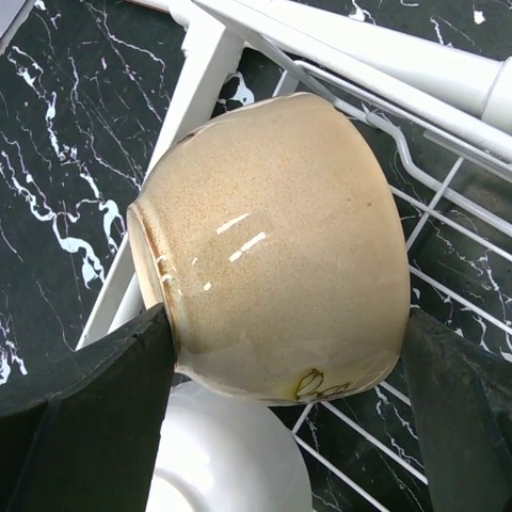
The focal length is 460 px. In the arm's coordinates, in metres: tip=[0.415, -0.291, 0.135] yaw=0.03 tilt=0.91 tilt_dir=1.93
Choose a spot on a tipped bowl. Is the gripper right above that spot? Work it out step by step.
Tipped bowl: pixel (278, 245)
Going straight down, the gripper lands at: (289, 315)
Gap right in the image ≈ 0.011 m, ignoring height (the point only appears left of the landing spot because of the viewpoint)
Gap up in the image ≈ 0.022 m
Image right, in the arm's axes = (cos(yaw), sin(yaw)) = (cos(0.03), sin(0.03)) = (1.000, 0.030)
Image up, in the arm's axes = (-sin(yaw), cos(yaw)) = (-0.030, 1.000)
Move = gap right × image right + gap up × image up = 0.011 × (1.000, 0.030) + 0.022 × (-0.030, 1.000) = (0.010, 0.022) m
Goal = tip + move = (0.415, -0.291) + (0.010, 0.022) = (0.425, -0.269) m
Length of the move = √(0.010² + 0.022²) = 0.024 m
Lined up (within 0.02 m)? 0.024 ≥ 0.02, so no
